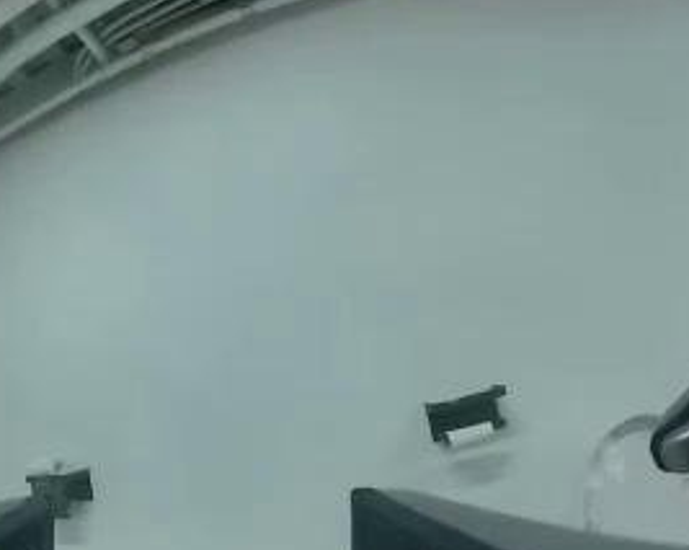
closer: pixel x=99, y=282 or pixel x=158, y=507: pixel x=158, y=507
pixel x=243, y=321 depth from viewpoint: 1.04 m
camera-nearest of pixel x=424, y=432 and pixel x=460, y=143: pixel x=424, y=432
estimated depth of pixel x=9, y=373: 0.99 m
pixel x=380, y=398 camera distance: 0.98 m
